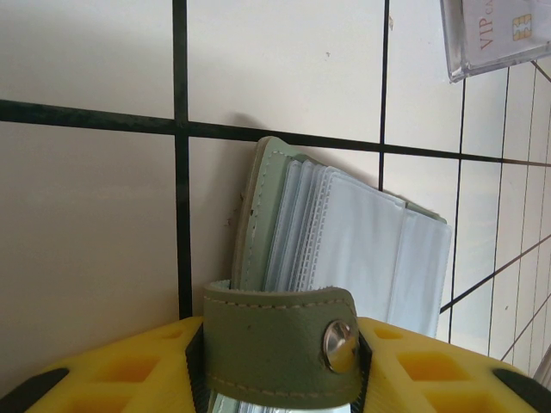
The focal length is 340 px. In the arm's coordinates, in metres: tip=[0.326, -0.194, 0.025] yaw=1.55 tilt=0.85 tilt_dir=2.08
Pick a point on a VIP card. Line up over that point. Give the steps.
VIP card: at (499, 34)
Going straight down, the gripper lands at: (240, 315)
Gap right in the image ≈ 0.163 m
Gap up in the image ≈ 0.124 m
Image right, in the arm's axes = (cos(yaw), sin(yaw)) = (cos(1.55), sin(1.55)) = (0.021, 1.000)
Image up, in the arm's axes = (-sin(yaw), cos(yaw)) = (-1.000, 0.021)
Move = gap right × image right + gap up × image up = 0.163 × (0.021, 1.000) + 0.124 × (-1.000, 0.021) = (-0.121, 0.166) m
Target = tip + move = (0.326, -0.194) + (-0.121, 0.166) = (0.205, -0.028) m
Length of the move = √((-0.121)² + 0.166²) = 0.205 m
Already lined up (within 0.02 m)? 0.205 ≥ 0.02, so no
